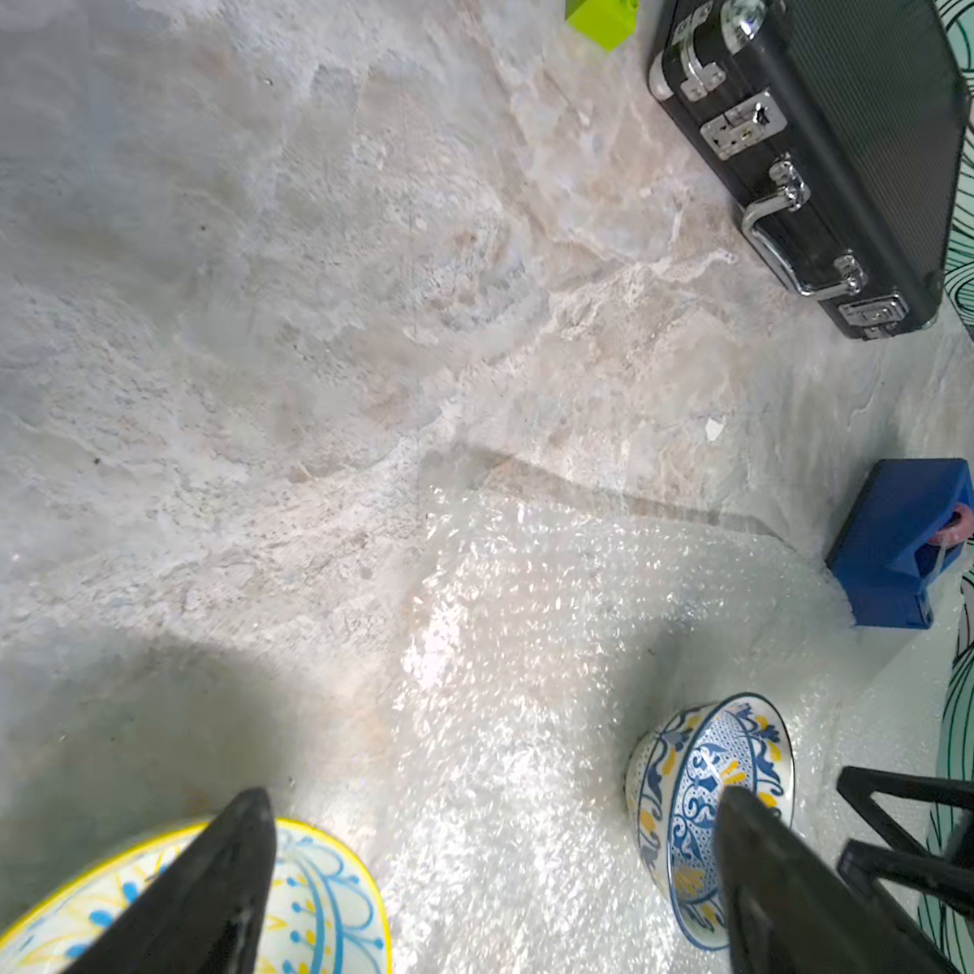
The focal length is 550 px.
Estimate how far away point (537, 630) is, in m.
0.28
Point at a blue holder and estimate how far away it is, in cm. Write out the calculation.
Position in the image: (898, 539)
Endpoints: (864, 626), (937, 459)
Apparent size = sqrt((937 - 864)^2 + (626 - 459)^2) = 182 px
Real size ≈ 15.8 cm
Distance = focal length * real size / apparent size = 550 * 15.8 / 182 = 47.7 cm
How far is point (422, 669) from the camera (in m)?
0.24
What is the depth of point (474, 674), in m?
0.26
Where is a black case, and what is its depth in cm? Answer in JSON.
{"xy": [822, 152], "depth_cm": 31.6}
